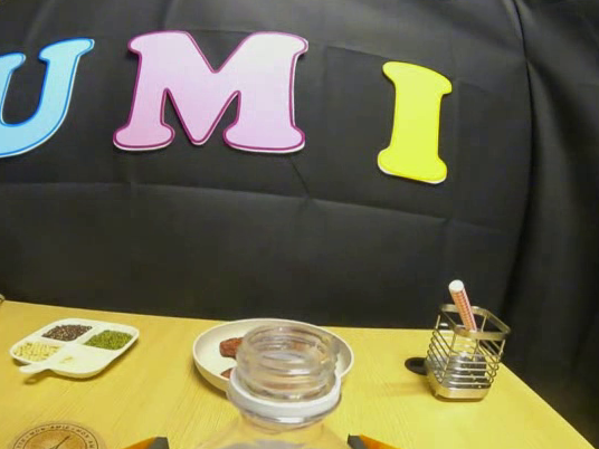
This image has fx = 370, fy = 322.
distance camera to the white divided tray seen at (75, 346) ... 40 cm
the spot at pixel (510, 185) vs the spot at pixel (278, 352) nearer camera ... the spot at pixel (278, 352)
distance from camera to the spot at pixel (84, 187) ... 61 cm
